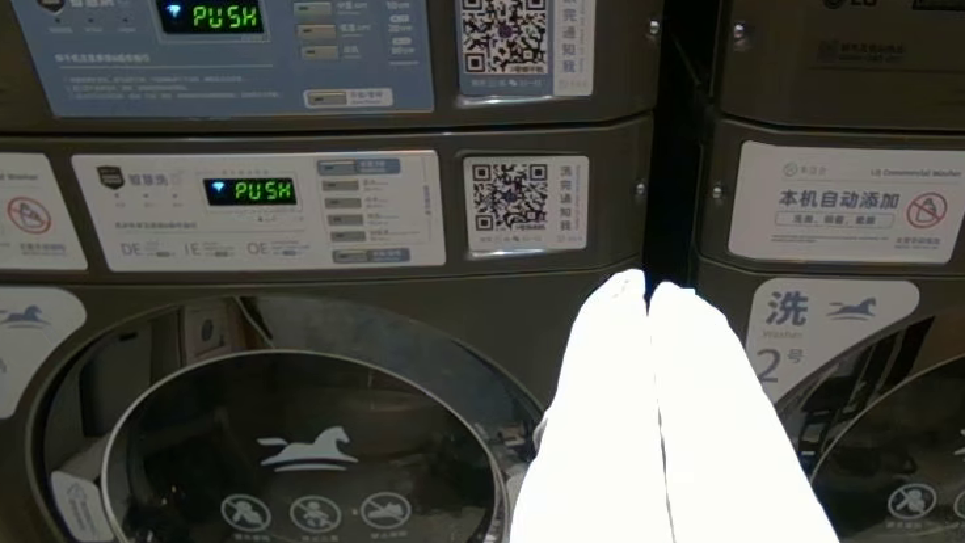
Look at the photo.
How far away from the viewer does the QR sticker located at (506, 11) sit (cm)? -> The depth is 61.1 cm.
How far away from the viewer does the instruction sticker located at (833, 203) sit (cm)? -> The depth is 71.4 cm.
